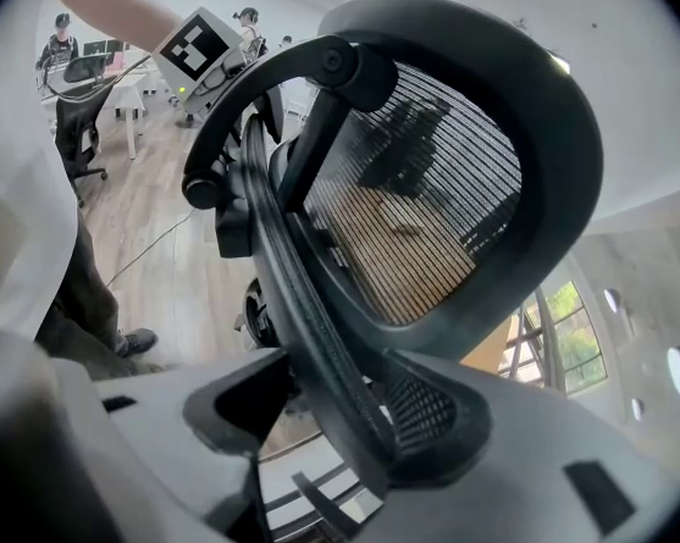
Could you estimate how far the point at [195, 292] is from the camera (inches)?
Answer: Roughly 36.0 in.
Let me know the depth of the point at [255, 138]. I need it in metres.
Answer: Roughly 0.224 m.
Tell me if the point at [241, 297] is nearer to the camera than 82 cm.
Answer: Nope.
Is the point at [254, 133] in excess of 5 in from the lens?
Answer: Yep.
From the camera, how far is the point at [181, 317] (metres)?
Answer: Roughly 0.806 m.
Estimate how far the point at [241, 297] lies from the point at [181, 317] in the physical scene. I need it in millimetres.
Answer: Roughly 368 mm.
